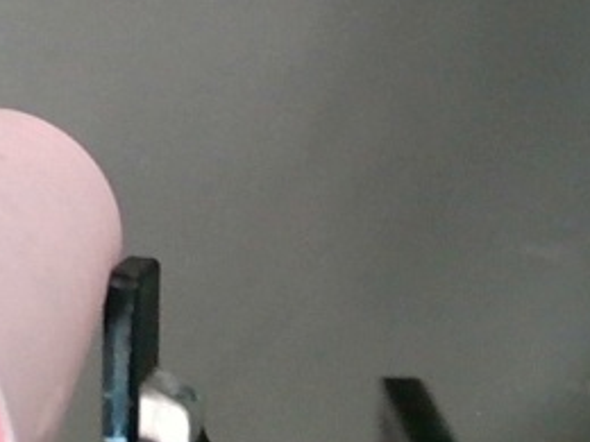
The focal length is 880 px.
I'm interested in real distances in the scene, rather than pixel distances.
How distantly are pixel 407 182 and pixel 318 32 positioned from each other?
0.130m

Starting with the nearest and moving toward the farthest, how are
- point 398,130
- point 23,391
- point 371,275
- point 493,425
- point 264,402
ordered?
1. point 23,391
2. point 398,130
3. point 371,275
4. point 264,402
5. point 493,425

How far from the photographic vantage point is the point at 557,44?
0.567m

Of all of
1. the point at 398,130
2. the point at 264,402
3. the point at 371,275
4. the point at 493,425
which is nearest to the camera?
the point at 398,130

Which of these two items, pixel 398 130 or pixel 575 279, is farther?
pixel 575 279

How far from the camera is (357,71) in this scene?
1.828 feet

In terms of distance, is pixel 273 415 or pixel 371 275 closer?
pixel 371 275

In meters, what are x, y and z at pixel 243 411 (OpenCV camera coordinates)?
(-0.042, 0.147, 0.710)

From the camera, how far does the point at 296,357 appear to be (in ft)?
2.246

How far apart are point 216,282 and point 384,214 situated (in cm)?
12.7

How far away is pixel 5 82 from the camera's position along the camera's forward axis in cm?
52.4

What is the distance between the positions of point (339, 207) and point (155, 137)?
0.137 metres

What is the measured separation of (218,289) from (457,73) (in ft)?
0.733

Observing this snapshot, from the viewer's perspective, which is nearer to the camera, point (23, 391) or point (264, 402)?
point (23, 391)

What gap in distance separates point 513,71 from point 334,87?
11.5cm

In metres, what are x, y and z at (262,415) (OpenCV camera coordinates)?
(-0.028, 0.151, 0.716)

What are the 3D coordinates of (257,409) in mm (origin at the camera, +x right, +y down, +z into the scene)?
(-31, 145, 710)

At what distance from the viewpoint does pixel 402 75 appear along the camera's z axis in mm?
564

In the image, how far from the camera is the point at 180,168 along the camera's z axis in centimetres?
57.7

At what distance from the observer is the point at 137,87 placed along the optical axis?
0.539m

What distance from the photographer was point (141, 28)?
51.8 cm

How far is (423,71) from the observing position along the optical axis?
0.564 metres

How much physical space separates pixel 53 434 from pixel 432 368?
0.578 meters
